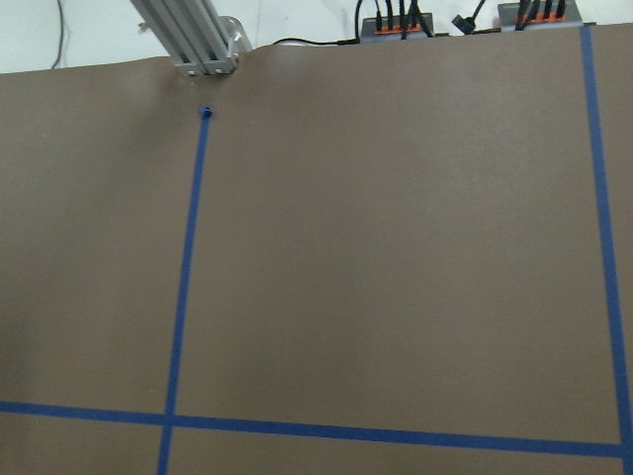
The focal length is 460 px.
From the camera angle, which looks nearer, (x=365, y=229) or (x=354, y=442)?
(x=354, y=442)

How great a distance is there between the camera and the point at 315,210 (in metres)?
0.46

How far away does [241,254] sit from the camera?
18.30 inches

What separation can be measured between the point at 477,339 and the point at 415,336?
53 millimetres

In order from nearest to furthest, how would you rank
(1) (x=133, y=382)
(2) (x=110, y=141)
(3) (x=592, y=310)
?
1. (3) (x=592, y=310)
2. (1) (x=133, y=382)
3. (2) (x=110, y=141)

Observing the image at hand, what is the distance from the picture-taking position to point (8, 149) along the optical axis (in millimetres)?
558

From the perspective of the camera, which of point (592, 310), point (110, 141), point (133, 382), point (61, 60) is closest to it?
point (592, 310)

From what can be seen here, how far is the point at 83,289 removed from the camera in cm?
48.6

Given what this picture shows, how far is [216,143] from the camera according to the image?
19.92 inches

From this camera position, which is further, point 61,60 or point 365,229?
point 61,60

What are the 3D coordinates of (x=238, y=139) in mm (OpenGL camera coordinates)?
(-87, 107, -503)

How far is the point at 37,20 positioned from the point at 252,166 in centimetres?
56.5

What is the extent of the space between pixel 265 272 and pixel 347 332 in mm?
100

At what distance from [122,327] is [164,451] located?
0.13 meters

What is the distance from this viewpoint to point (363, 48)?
1.660ft

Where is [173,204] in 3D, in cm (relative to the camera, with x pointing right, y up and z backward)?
(-15.6, 3.4, -49.5)

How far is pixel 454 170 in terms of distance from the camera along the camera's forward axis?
0.45 m

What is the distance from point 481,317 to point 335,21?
46.3cm

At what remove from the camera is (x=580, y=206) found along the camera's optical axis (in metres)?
0.42

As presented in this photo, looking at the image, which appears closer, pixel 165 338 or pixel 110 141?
pixel 165 338

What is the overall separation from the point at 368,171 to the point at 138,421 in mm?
330

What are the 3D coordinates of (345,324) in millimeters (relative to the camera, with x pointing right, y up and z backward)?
(26, -82, -427)

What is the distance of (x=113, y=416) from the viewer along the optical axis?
0.44 metres
